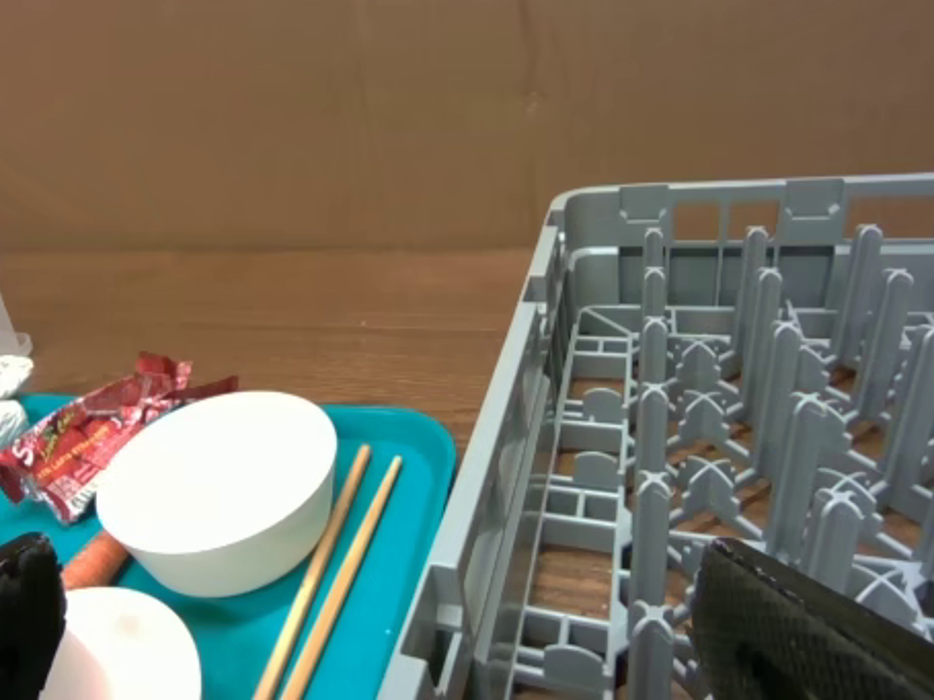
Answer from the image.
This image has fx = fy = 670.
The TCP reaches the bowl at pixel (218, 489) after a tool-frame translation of 7.9 cm left, 13.8 cm down and 19.3 cm forward.
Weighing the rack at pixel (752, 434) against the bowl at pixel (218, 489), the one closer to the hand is the bowl.
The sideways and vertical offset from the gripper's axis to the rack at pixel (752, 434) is 19.5 cm right and 12.3 cm down.
